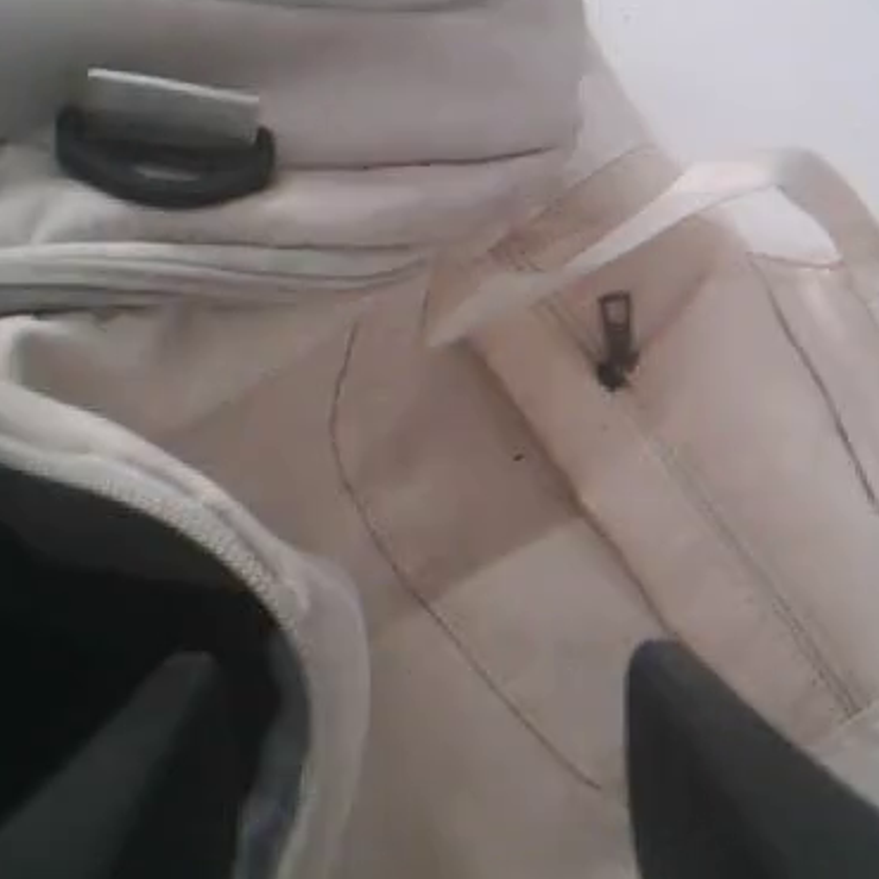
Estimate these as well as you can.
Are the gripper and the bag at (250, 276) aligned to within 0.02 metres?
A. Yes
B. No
B.
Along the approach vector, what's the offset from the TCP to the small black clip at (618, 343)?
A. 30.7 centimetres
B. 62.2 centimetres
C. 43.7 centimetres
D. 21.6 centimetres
A.
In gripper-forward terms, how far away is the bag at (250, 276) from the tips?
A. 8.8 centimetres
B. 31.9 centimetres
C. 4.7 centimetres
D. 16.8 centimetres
D.
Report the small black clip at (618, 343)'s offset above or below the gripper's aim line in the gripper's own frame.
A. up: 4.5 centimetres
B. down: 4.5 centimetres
B.
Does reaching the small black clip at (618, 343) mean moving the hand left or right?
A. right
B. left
A.
